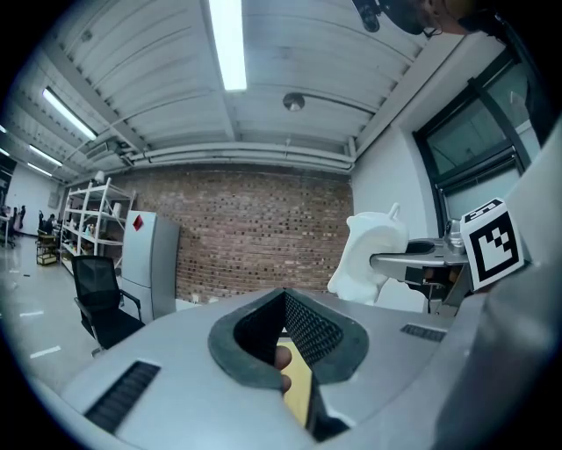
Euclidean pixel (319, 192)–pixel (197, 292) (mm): 2298
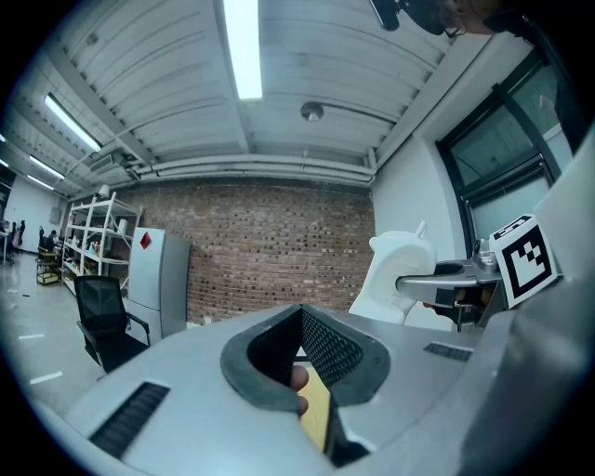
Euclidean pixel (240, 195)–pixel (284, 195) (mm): 632
